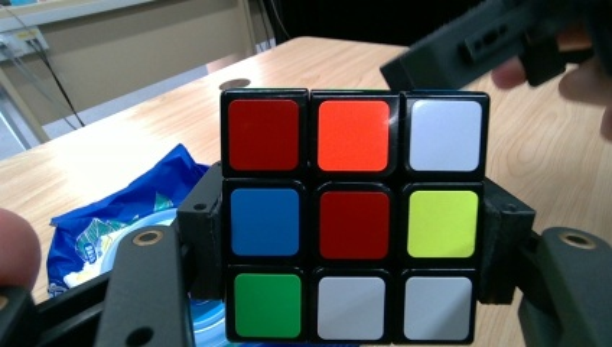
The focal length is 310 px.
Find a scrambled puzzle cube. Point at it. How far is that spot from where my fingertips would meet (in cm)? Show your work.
Where the fingertips would meet: pixel (332, 194), depth: about 11.4 cm
Scrambled puzzle cube: pixel (354, 164), depth: about 7.2 cm
Forward = object depth - fingertip depth = 7.2 - 11.4 = -4.2 cm
Right of the fingertips: about 0.1 cm
Down from the fingertips: about -1.0 cm
Total distance = sqrt(forward^2 + right^2 + down^2) = sqrt((-4.2)^2 + 0.1^2 + (-1.0)^2) = 4.3 cm
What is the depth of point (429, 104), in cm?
6.9
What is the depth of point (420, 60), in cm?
12.0
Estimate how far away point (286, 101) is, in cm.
7.0
